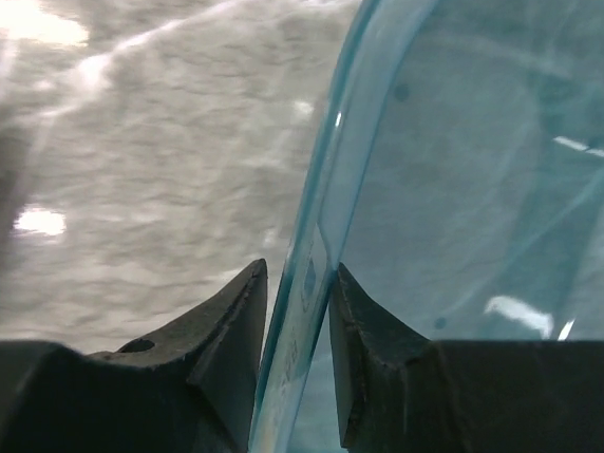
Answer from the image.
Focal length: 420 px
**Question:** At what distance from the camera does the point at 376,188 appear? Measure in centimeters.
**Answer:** 21 cm

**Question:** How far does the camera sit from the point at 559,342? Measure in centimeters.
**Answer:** 3 cm

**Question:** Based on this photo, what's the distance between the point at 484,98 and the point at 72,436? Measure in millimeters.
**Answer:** 219 mm

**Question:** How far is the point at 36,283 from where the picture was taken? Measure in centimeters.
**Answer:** 18 cm

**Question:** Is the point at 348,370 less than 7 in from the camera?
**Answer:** yes

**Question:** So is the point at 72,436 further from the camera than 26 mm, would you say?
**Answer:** yes

